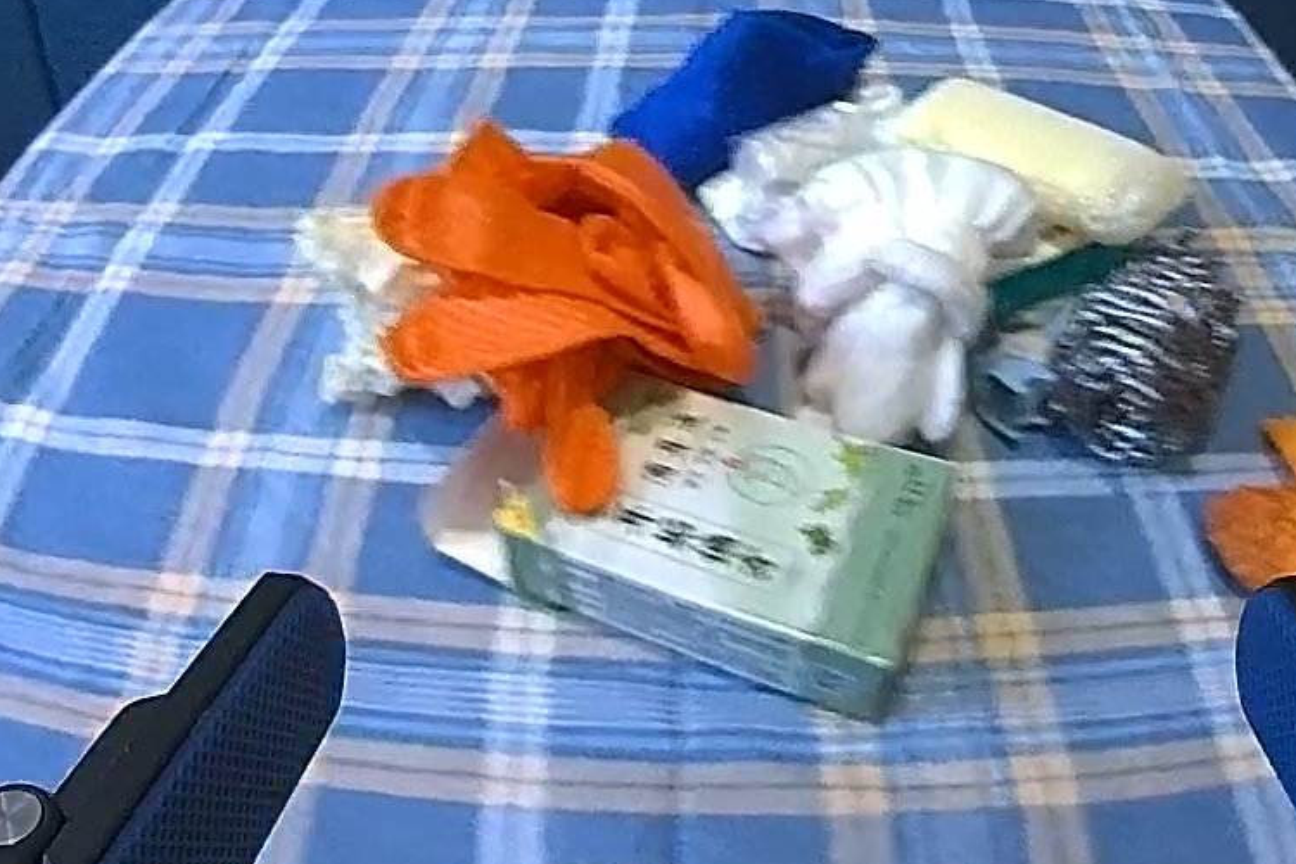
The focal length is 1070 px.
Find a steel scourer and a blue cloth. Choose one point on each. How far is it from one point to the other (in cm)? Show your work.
Steel scourer: at (1146, 330), depth ≈ 25.4 cm
Blue cloth: at (749, 78), depth ≈ 32.9 cm
Offset across the image ≈ 12.6 cm
Depth offset = 32.9 − 25.4 = 7.5 cm
Straight-line distance = √(offset across the image² + depth offset²) = √(12.6² + 7.5²) = 14.7 cm
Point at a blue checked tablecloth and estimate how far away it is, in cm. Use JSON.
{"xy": [1048, 840], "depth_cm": 18.7}
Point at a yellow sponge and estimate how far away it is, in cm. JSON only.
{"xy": [1048, 147], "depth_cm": 31.1}
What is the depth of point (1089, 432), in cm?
26.5
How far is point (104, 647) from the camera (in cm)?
19.7
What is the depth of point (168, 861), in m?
0.065
